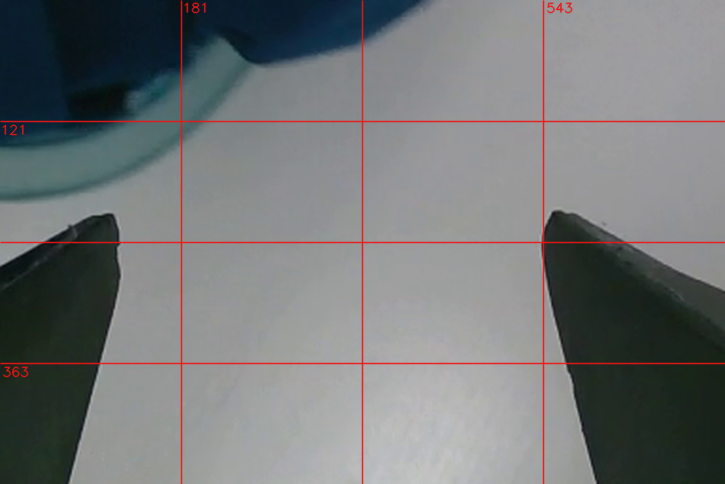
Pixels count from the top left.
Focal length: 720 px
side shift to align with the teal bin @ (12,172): left: 95 mm
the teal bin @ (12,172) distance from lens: 222 mm
